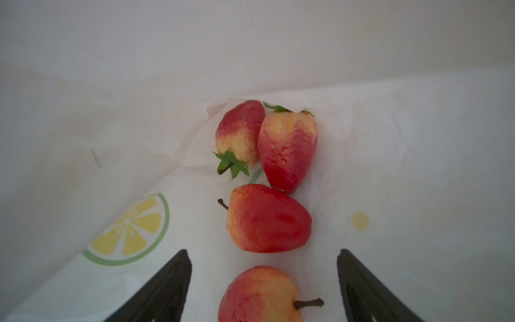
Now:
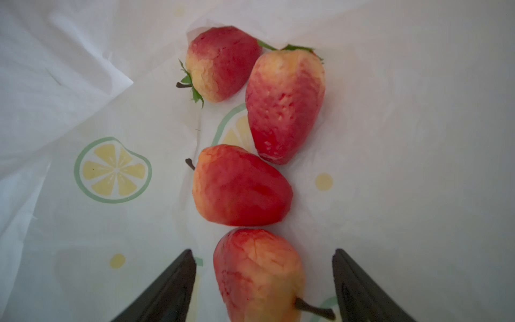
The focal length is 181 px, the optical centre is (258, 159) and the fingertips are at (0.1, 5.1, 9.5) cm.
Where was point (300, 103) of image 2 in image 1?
[297, 153]
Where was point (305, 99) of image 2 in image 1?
[300, 149]
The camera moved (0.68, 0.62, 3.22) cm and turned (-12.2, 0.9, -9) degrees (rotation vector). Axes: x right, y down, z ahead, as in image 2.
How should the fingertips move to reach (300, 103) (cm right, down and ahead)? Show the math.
In image 1: (297, 153)
Lens distortion: small, but non-square pixels can throw off triangulation
Depth: about 11.5 cm
Right of the camera: about 2.7 cm
Down from the camera: about -3.3 cm
Offset = (right, down, depth) - fingertips = (2.7, -3.3, 11.5) - (0.1, 5.1, 9.5) = (2.6, -8.4, 2.0) cm
Between the fingers? no
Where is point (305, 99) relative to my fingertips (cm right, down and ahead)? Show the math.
In image 1: (300, 149)
Lens distortion: small, but non-square pixels can throw off triangulation
Depth: about 11.6 cm
Right of the camera: about 3.0 cm
Down from the camera: about -3.6 cm
Offset = (right, down, depth) - fingertips = (3.0, -3.6, 11.6) - (0.1, 5.1, 9.5) = (2.9, -8.7, 2.1) cm
Between the fingers? no
